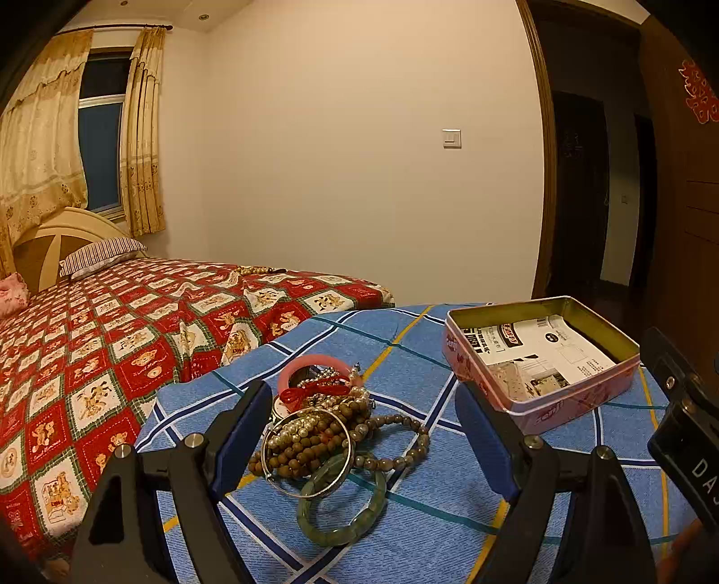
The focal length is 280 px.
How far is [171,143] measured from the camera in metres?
1.496

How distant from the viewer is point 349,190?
1.389 meters

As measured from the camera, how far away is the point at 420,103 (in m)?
1.042

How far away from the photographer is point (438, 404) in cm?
23.0

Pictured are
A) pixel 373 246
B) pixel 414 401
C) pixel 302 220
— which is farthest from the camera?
pixel 302 220

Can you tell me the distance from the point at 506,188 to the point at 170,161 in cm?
231.4

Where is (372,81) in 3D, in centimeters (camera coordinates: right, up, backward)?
(5.3, 118.5, -107.3)

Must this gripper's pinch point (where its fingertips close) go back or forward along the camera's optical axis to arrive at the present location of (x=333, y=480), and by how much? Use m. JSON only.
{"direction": "forward", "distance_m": 0.023}

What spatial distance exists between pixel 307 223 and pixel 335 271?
0.333m

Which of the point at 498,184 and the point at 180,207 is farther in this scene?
the point at 180,207

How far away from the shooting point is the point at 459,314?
0.299 meters

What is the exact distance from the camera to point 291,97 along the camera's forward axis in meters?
1.267

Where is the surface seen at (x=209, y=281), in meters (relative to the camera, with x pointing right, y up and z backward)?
(-0.382, 0.073, -0.615)

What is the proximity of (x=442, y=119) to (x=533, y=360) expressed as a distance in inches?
49.08

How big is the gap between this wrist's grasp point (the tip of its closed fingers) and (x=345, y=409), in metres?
0.070

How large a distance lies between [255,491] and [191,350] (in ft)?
0.771

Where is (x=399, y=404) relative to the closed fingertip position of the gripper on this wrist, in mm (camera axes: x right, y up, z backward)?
(33, -48, -102)

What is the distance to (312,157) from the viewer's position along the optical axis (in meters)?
1.393

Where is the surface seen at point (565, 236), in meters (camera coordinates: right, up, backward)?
(1.928, 0.699, -2.046)

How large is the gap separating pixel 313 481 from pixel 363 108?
153.8 centimetres

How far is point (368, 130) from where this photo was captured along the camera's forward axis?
1.210 m

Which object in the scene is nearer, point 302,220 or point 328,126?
point 328,126

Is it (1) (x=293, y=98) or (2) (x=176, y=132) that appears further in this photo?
(2) (x=176, y=132)

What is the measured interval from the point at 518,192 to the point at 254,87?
1.763 meters

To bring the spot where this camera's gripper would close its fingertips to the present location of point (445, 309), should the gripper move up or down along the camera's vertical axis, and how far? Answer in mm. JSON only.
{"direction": "up", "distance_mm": 36}

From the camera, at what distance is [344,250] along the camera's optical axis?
155.4cm

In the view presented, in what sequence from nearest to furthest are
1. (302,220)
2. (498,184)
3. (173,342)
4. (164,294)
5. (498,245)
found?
(173,342) → (164,294) → (498,184) → (498,245) → (302,220)
